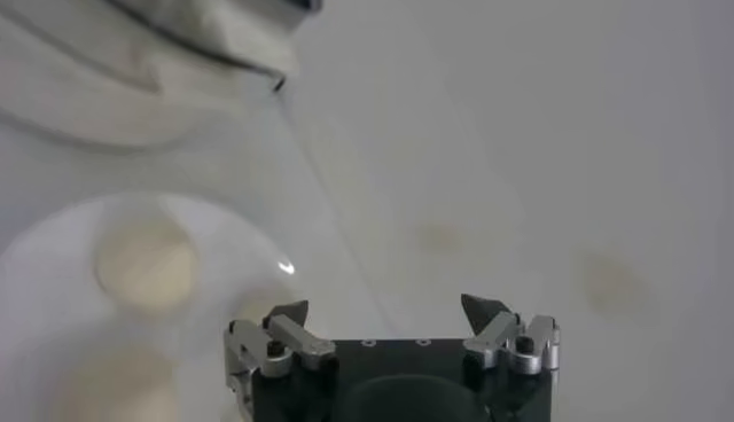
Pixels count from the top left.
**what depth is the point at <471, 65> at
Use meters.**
0.565

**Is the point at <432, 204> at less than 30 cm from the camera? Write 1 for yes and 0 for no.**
0

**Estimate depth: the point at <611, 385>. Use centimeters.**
51.8

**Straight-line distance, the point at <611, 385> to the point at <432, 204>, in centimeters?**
35.5

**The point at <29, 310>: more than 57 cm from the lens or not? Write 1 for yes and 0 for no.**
0

